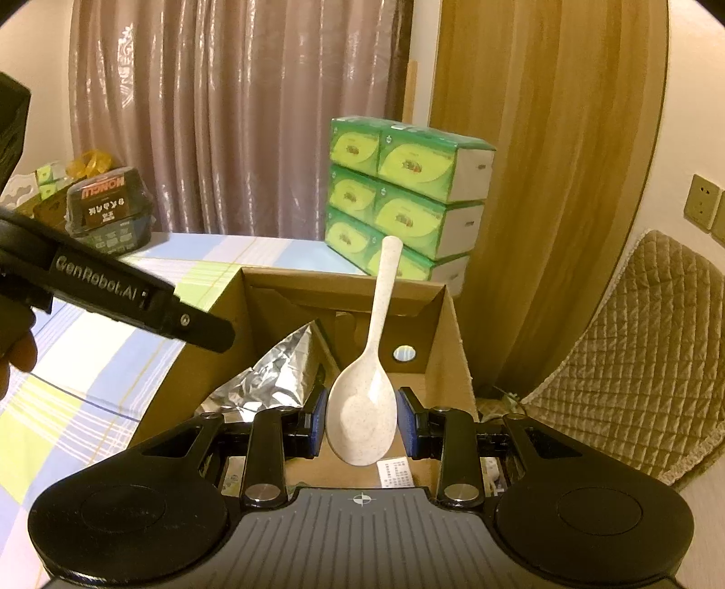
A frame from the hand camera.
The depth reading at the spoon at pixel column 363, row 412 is 13.0 centimeters.
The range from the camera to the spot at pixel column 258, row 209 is 147.7 centimeters.
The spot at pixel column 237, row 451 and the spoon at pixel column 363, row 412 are 5.9 centimeters apart.
